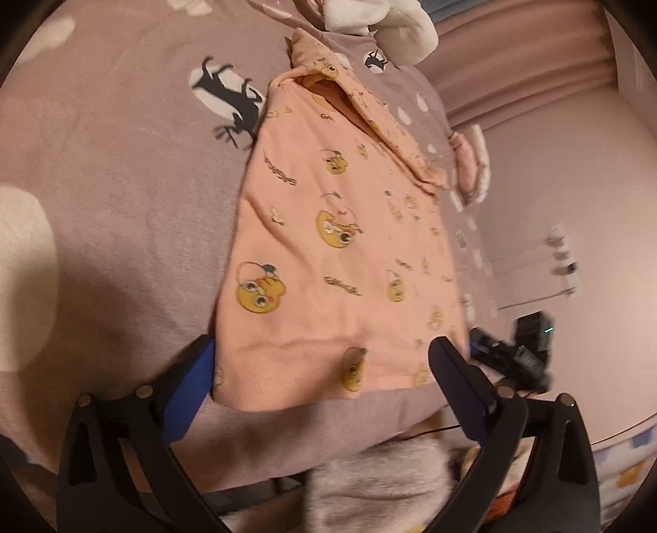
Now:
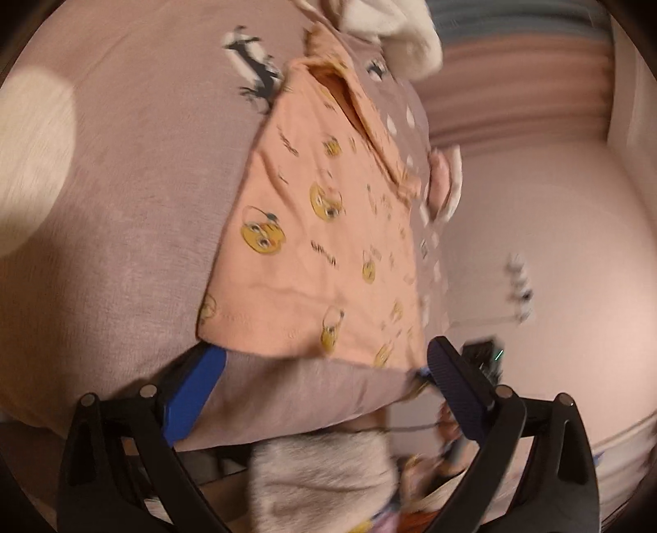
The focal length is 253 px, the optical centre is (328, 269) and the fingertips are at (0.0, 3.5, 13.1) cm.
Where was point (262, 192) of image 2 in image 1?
[255, 243]
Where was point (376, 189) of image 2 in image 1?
[397, 192]
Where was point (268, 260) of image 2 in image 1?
[268, 318]
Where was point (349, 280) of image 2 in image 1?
[374, 307]
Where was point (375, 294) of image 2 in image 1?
[406, 312]
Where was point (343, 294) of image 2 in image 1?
[367, 324]
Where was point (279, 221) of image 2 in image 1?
[277, 271]
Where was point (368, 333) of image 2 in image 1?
[400, 358]
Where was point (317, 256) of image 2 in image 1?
[332, 291]
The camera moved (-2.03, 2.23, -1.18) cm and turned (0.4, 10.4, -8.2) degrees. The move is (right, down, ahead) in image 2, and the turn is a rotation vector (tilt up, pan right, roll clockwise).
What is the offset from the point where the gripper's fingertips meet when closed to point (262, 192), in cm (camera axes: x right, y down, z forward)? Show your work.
In image 1: (255, 243)
Lens distortion: small
With the camera's turn undone = (255, 243) rotated by (-0.4, -10.4, 8.2) degrees = (207, 229)
Parallax in x = 207 − 262 = -55 px
Pixels from centre = 207 − 328 = -121 px
Depth = (focal length × move right − pixels from centre × move ahead) ÷ parallax = (253 × (-2.03) − (-121) × (-1.18)) ÷ (-55) = (-513.59 − 142.78) ÷ (-55) = -656.37 ÷ (-55) = 11.9 cm
Right of the camera ≈ -3.3 cm
Down from the camera ≈ -3.8 cm
From the fingertips = (right, down, depth) − fingertips = (-3.3, -3.8, 11.9) − (0.0, 3.5, 13.1) = (-3.3, -7.3, -1.2) cm
Would the fingertips close on that exact spot? no
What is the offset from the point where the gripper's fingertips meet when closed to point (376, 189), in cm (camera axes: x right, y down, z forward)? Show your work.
In image 1: (397, 192)
Lens distortion: too large to triangulate
Depth ≈ 33.2 cm
Right of the camera ≈ 6.7 cm
Down from the camera ≈ -11.0 cm
From the fingertips = (right, down, depth) − fingertips = (6.7, -11.0, 33.2) − (0.0, 3.5, 13.1) = (6.7, -14.5, 20.1) cm
Would the fingertips close on that exact spot? no
